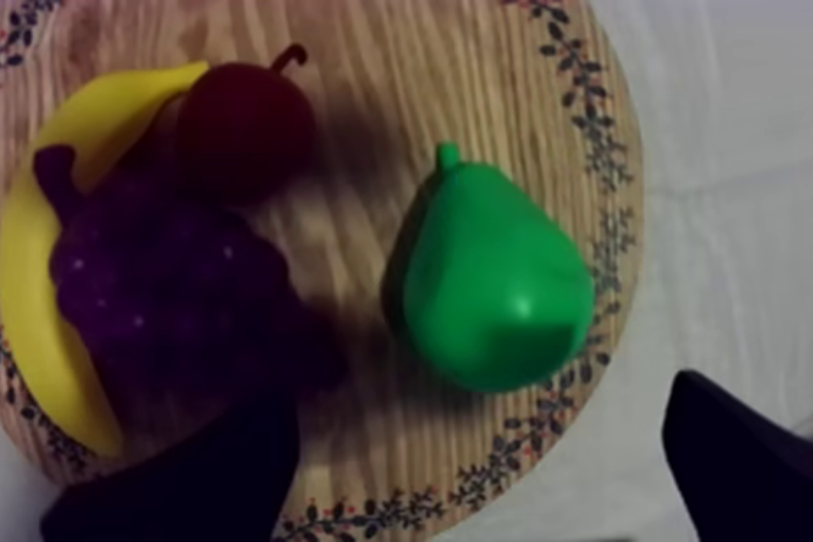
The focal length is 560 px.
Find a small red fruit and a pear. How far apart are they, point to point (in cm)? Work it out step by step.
Small red fruit: at (245, 127), depth ~ 16.4 cm
Pear: at (498, 289), depth ~ 18.0 cm
Difference in the image plane ~ 9.6 cm
Depth difference = 18.0 - 16.4 = 1.6 cm
Total distance = sqrt(difference in the image plane**2 + depth difference**2) = sqrt(9.6**2 + 1.6**2) = 9.7 cm
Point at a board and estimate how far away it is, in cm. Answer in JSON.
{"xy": [369, 88], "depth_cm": 22.1}
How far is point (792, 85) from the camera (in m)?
0.308
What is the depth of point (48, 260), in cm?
15.4
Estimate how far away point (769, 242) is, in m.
0.307
